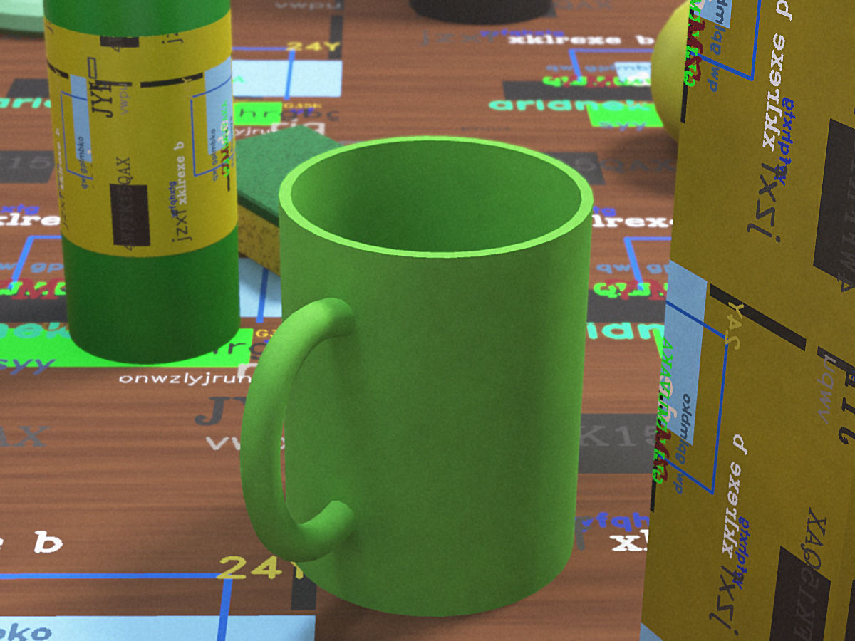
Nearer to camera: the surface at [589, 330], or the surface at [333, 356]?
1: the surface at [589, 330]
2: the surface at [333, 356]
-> 2
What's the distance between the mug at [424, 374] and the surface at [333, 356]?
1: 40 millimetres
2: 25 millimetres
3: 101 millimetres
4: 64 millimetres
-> 2
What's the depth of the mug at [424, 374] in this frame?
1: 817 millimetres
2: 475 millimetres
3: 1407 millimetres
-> 2
